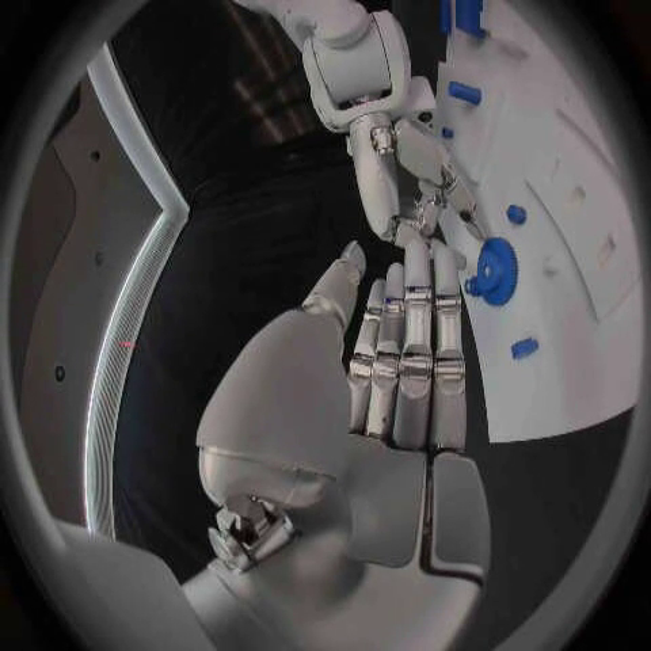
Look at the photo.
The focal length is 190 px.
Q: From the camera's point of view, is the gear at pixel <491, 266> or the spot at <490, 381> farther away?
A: The spot at <490, 381>
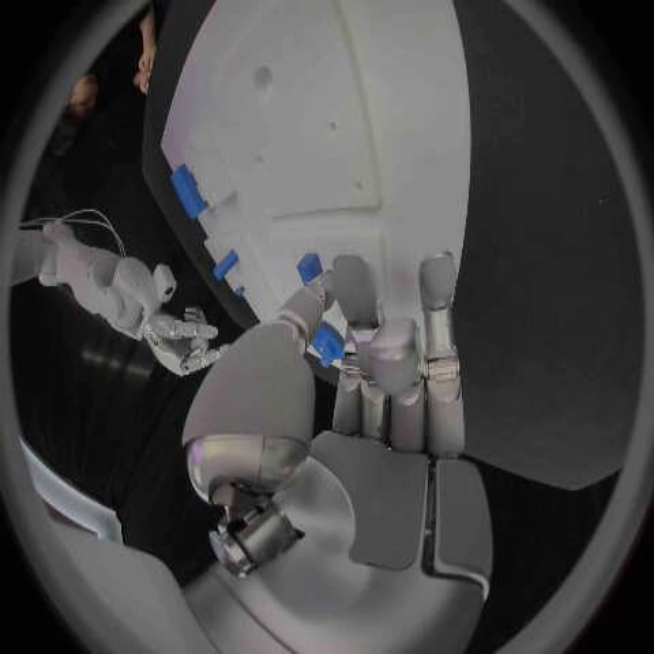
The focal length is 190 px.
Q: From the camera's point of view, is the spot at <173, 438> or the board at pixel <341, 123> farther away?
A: The spot at <173, 438>
